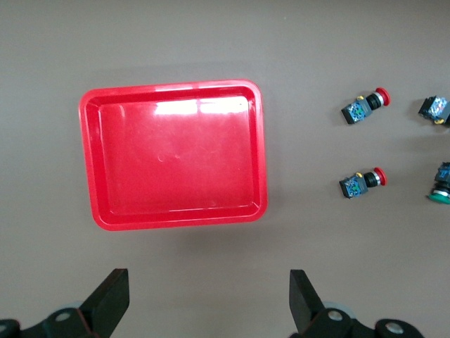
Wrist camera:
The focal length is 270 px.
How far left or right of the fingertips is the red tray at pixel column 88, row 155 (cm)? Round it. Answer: Something like 25 cm left.
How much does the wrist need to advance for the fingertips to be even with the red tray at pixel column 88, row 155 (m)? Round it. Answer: Looks like 0.34 m.
